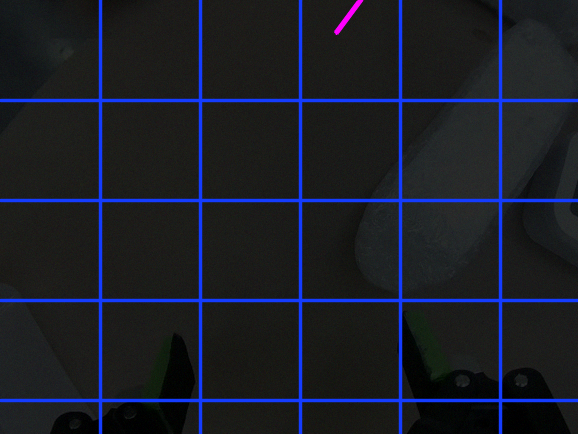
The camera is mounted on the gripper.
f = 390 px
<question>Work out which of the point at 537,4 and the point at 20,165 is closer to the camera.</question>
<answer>In the comparison between the point at 537,4 and the point at 20,165, the closer to the camera is the point at 537,4.</answer>
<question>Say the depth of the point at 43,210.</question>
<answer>The estimated depth of the point at 43,210 from the camera is 27.9 cm.</answer>
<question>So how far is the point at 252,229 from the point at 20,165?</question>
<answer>distance from the point at 252,229 to the point at 20,165 is roughly 22.8 cm</answer>
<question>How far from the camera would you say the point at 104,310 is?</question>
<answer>The estimated depth of the point at 104,310 from the camera is 26.1 cm.</answer>
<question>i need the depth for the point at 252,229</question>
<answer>Looking through the camera, the point at 252,229 is about 25.2 cm away.</answer>
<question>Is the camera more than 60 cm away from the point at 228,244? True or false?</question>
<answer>false</answer>
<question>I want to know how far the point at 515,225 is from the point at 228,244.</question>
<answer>The distance of the point at 515,225 from the point at 228,244 is about 19.4 cm.</answer>
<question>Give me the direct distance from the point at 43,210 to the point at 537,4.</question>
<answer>The distance separating the point at 43,210 and the point at 537,4 is roughly 41.5 cm.</answer>
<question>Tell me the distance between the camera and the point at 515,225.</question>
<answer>Relative to the camera, the point at 515,225 sits at a depth of 22.8 cm.</answer>
